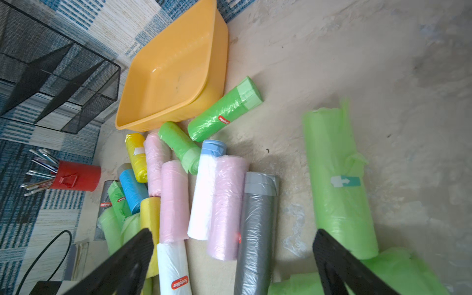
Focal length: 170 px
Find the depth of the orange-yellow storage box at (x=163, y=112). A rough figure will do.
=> 13 in.
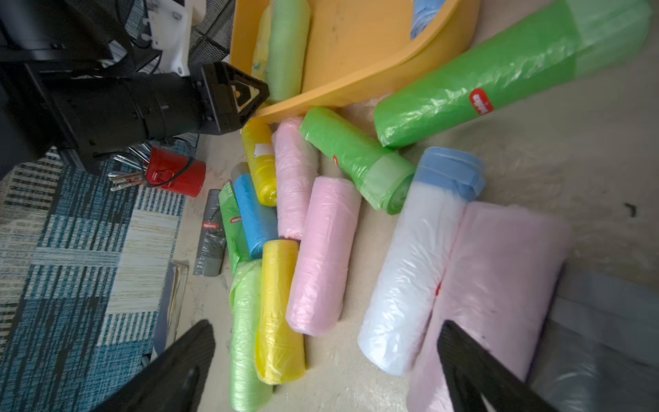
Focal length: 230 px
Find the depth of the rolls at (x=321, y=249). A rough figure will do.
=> 8 in.
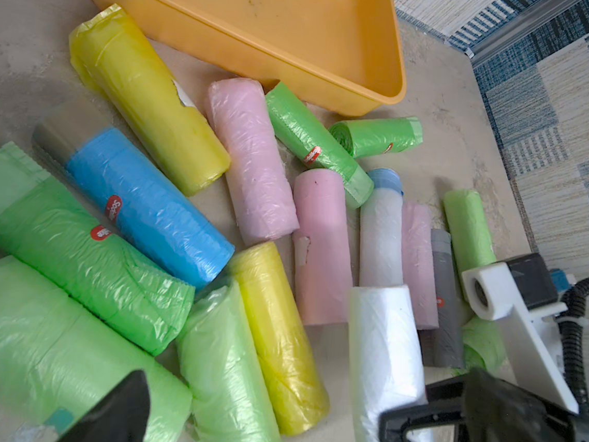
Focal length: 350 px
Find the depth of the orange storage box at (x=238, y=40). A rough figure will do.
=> 11 in.
